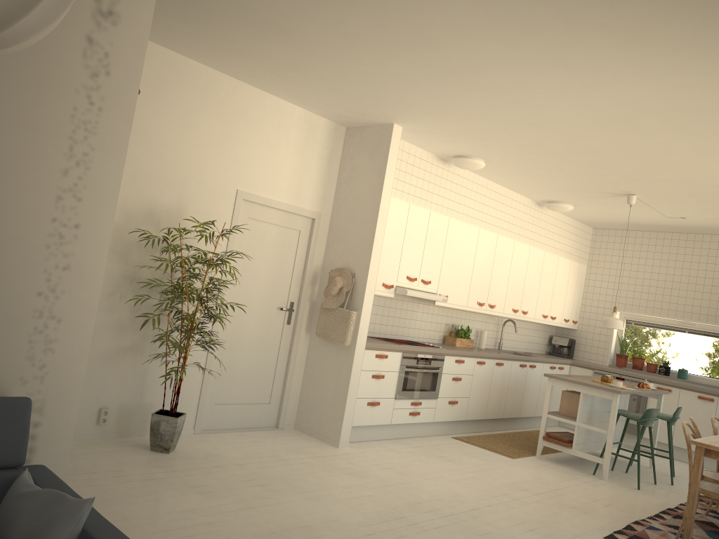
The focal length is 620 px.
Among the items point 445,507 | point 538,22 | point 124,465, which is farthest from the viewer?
point 445,507

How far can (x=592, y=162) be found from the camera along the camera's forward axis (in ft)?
18.7

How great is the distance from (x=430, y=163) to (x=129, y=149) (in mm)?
3087

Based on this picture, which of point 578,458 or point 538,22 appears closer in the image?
point 538,22

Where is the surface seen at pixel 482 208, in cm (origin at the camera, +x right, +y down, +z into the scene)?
(141, -65, 715)

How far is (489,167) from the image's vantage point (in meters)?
6.59

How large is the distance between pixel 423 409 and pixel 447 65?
3594mm

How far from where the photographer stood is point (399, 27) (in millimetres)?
3569

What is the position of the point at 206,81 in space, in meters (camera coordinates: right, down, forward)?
(-1.20, -1.43, 4.86)

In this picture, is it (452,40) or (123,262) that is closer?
(452,40)

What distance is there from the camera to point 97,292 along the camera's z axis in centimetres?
263

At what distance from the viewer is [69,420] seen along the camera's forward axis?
8.53 ft

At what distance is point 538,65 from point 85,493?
3.62 meters

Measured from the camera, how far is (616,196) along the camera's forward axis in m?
6.90

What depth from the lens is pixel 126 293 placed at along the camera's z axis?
4546 mm

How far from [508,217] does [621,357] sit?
2.86 metres

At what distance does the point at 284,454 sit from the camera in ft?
16.2

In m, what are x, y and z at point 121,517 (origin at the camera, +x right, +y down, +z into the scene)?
(-1.24, 1.31, 3.24)

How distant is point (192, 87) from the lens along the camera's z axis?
15.7 feet

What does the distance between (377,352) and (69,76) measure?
3.85 metres

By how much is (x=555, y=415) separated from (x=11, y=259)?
5.38 metres

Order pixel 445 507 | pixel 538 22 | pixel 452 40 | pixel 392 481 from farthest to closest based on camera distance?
pixel 392 481 > pixel 445 507 > pixel 452 40 > pixel 538 22

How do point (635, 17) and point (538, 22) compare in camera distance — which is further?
point (538, 22)
